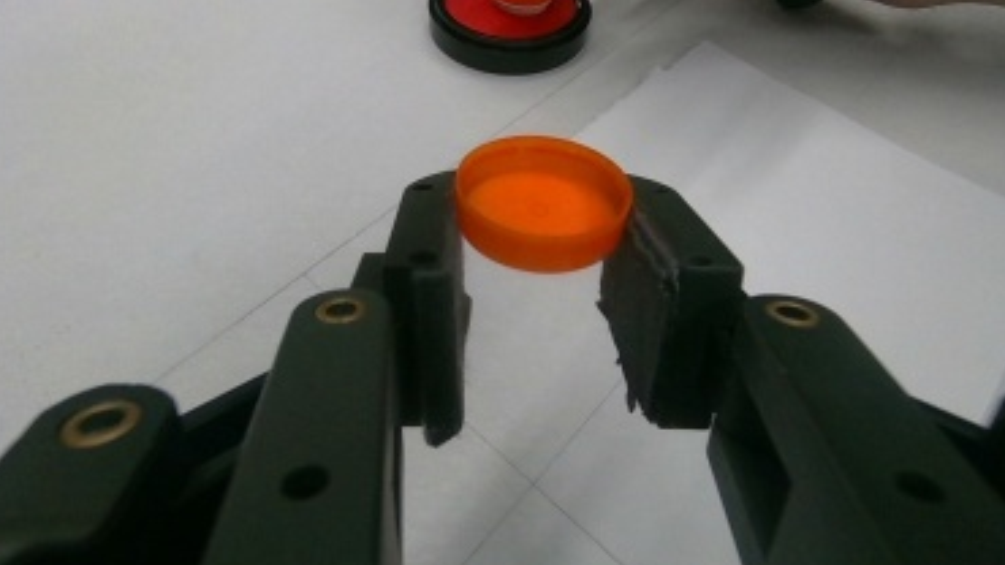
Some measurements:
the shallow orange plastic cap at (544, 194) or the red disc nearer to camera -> The shallow orange plastic cap
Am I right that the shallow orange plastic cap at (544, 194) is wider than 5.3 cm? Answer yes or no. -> No
